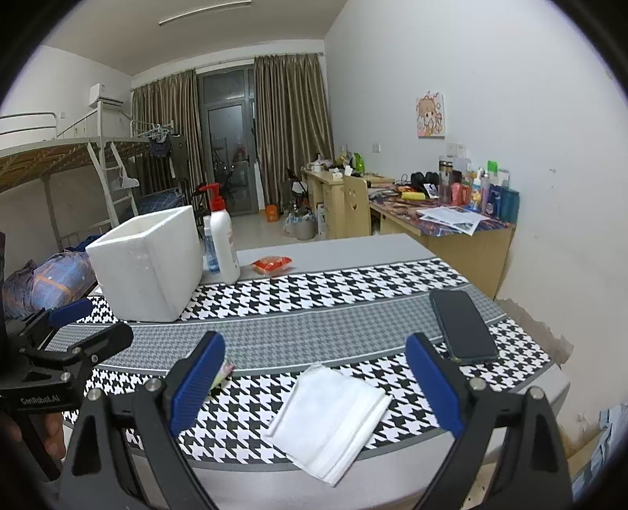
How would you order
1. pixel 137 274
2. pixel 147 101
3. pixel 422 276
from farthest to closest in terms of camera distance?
1. pixel 147 101
2. pixel 422 276
3. pixel 137 274

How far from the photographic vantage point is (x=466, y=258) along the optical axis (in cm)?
79.1

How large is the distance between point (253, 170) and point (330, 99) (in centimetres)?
172.7

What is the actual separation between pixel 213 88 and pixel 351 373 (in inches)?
173.42

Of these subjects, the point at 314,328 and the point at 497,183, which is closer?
the point at 314,328

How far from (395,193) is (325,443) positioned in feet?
3.967

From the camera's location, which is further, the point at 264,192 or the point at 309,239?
the point at 264,192

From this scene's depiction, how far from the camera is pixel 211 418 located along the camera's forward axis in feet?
0.680

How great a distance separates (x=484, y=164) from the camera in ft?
2.965

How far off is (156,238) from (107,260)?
0.114 meters

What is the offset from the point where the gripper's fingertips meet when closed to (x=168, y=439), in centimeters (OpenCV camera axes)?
(-4.2, 1.2, -8.5)

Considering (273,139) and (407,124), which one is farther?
(273,139)

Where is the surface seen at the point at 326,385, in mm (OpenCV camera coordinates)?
(14, 132, 247)

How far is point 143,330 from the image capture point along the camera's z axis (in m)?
0.335

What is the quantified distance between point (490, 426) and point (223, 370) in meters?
0.277

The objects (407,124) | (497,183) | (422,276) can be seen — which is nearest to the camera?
(422,276)

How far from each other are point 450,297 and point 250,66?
4301 mm

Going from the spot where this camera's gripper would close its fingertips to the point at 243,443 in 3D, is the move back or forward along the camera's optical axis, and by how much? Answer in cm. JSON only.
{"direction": "forward", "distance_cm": 5.5}

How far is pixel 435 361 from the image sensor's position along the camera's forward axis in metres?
0.083

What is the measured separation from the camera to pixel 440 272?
1.512ft

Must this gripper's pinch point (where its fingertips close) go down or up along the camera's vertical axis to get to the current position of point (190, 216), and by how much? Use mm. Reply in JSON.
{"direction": "up", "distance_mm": 139}

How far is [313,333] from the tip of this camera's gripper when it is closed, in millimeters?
211

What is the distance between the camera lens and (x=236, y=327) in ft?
1.144

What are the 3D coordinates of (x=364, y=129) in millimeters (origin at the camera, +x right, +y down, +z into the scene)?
(537, -1483, 2253)

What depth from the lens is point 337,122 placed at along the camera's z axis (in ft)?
10.110

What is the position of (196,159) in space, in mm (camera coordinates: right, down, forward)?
(-1875, -1724, 3227)

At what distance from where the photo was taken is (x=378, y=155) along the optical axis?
6.900ft
